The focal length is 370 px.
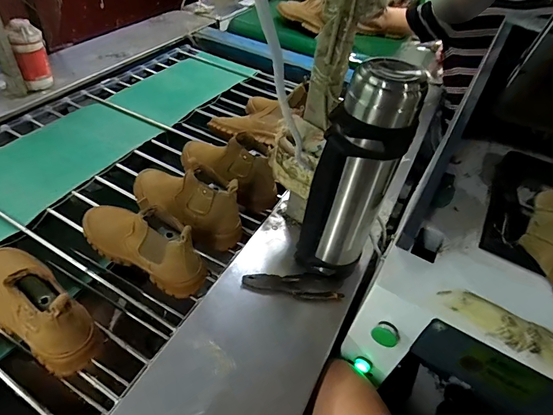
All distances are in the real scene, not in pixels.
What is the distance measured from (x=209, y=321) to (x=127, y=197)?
0.464 m

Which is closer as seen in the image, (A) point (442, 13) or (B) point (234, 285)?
(B) point (234, 285)

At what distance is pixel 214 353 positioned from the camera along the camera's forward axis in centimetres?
59.5

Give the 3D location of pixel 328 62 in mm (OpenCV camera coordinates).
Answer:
(82, -230, 586)

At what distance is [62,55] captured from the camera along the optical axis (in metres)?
1.386

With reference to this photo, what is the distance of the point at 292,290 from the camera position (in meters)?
0.696

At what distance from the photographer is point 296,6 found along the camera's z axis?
6.213ft

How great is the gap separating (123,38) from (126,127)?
65.4cm

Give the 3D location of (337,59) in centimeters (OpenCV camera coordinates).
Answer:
(9.5, -23.2, 58.0)

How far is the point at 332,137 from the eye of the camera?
1.782 ft

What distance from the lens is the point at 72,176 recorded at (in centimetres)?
92.4

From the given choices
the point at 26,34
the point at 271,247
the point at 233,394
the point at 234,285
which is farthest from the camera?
the point at 26,34

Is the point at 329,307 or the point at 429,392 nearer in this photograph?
the point at 329,307

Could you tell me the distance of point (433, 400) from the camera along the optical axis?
2.803ft

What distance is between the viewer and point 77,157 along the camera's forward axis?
1000 mm

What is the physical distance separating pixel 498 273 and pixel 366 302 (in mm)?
208

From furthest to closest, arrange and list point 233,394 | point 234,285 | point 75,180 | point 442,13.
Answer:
point 442,13, point 75,180, point 234,285, point 233,394

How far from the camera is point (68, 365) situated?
56.5cm

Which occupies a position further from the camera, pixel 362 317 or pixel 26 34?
pixel 26 34

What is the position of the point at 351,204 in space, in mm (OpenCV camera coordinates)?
(125, -4, 622)

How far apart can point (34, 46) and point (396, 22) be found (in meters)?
1.335

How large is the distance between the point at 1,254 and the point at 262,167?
1.821 ft

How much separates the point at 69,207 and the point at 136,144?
0.292 meters
